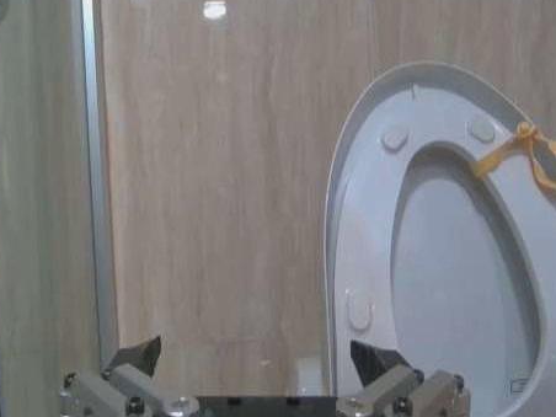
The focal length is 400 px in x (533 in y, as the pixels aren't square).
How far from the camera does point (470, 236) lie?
2.145ft

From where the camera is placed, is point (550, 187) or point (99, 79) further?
point (99, 79)

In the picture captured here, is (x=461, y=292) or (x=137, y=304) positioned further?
(x=137, y=304)

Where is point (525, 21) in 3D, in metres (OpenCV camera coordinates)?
(0.529, -0.301, 0.912)

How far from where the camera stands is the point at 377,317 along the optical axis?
0.558 metres

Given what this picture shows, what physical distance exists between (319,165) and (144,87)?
16.10 inches

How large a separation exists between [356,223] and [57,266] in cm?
52.7

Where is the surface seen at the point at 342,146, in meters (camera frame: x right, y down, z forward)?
(0.098, -0.072, 0.638)

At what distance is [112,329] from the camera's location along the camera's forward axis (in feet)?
2.709

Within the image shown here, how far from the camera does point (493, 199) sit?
64.4 cm

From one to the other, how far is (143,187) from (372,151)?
0.495 metres

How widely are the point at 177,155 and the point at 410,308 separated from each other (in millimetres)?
528

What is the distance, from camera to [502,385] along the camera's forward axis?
603 millimetres

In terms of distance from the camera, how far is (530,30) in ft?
2.991

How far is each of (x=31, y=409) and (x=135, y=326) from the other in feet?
0.833

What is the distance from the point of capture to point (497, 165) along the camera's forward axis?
617 mm

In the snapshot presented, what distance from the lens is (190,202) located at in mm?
862

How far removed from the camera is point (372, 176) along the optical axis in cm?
62.2

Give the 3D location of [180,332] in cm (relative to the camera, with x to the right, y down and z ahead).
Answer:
(-21.3, 20.1, 83.8)

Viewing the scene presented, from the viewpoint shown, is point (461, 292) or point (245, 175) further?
point (245, 175)

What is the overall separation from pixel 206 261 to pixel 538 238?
1.930ft
